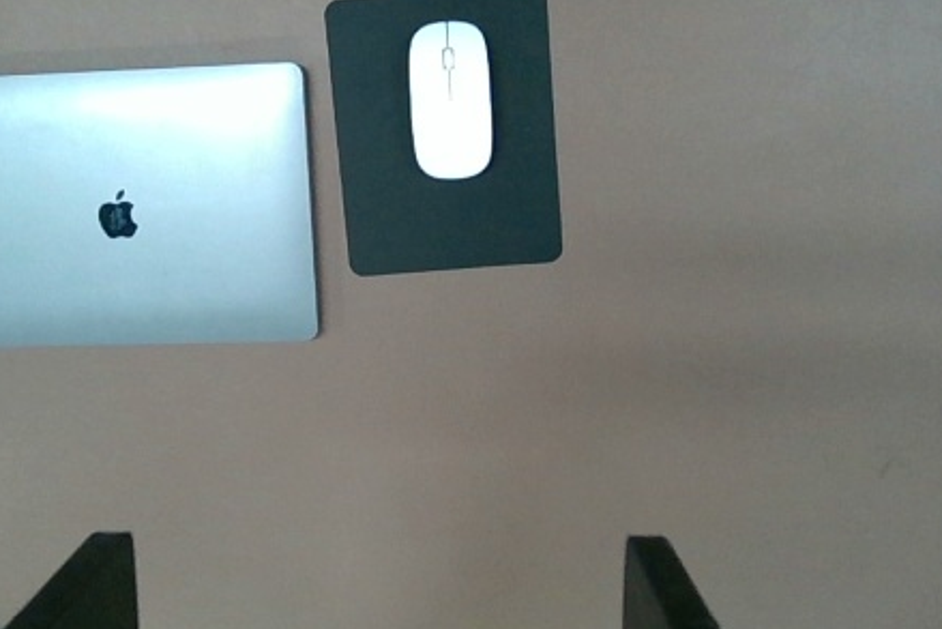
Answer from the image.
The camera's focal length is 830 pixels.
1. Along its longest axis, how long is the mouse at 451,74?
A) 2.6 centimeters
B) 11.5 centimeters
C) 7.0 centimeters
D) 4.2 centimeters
B
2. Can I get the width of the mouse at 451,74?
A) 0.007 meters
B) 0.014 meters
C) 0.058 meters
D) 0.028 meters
C
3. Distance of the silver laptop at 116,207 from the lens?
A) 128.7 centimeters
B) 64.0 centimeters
B
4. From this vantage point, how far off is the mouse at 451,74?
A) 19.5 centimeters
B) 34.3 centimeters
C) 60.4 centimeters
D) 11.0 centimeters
C
